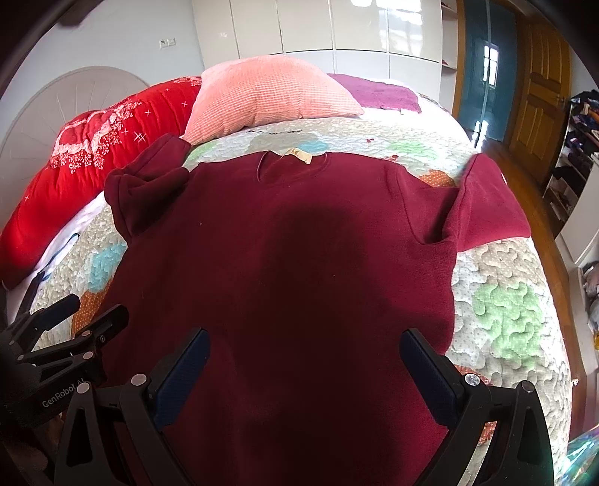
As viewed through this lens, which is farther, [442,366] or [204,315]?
[204,315]

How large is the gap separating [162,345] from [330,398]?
0.133 meters

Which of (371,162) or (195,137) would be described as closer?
(371,162)

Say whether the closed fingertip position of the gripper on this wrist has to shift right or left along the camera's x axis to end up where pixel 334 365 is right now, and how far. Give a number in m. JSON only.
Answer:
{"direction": "right", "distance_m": 0.019}

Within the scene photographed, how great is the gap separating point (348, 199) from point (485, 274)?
16.2 centimetres

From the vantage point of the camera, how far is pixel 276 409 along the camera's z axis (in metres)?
0.118

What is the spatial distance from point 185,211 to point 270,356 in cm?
21.0

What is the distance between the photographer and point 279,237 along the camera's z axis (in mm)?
207

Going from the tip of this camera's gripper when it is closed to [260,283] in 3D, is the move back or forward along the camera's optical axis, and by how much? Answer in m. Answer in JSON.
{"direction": "forward", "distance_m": 0.049}

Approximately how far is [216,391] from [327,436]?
0.249 feet

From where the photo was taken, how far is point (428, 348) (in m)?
0.085

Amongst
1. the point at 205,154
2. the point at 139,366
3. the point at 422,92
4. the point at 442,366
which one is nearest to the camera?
the point at 442,366

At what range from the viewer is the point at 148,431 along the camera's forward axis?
0.132 ft

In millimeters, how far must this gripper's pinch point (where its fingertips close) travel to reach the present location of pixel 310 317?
26

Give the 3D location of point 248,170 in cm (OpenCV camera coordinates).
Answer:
(-7.5, -13.7, 30.6)

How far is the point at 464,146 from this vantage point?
351 millimetres

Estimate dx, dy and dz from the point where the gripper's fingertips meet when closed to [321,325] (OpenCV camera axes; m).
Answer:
(0.013, 0.003, 0.021)

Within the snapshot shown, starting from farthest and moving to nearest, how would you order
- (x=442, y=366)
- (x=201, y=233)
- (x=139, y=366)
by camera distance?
1. (x=201, y=233)
2. (x=139, y=366)
3. (x=442, y=366)

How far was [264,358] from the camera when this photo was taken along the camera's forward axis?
0.460ft

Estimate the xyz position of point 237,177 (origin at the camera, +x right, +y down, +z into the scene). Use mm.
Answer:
(-88, -123, 297)

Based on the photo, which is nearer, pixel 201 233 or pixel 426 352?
pixel 426 352

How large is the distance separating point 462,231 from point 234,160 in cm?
32.7

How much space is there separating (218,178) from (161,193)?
87 mm

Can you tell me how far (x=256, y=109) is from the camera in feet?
1.342

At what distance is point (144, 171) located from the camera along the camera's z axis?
12.32 inches

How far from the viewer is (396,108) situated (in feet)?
1.646

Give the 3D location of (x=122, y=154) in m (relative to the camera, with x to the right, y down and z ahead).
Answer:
(-0.454, -0.283, 0.403)
